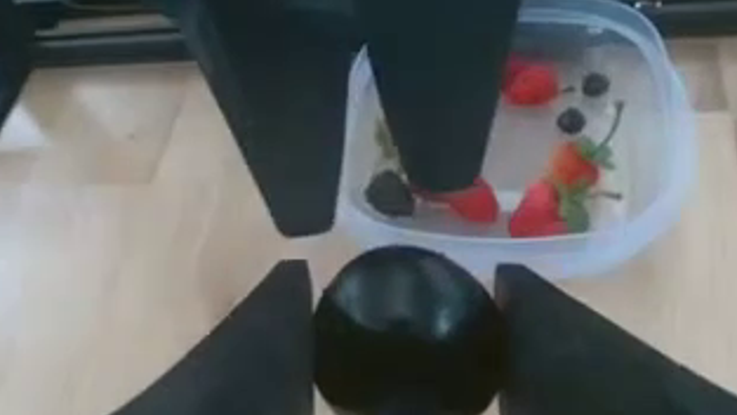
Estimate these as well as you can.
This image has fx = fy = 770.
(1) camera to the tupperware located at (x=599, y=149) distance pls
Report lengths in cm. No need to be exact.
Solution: That's 41 cm.
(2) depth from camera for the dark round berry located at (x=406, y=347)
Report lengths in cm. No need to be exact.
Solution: That's 9 cm.
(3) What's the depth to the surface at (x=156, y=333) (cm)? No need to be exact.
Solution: It's 41 cm away.
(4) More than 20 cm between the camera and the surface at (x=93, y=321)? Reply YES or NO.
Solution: YES
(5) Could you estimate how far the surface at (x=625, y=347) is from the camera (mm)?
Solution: Estimated at 82 mm.
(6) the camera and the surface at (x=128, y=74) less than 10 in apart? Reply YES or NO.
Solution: NO
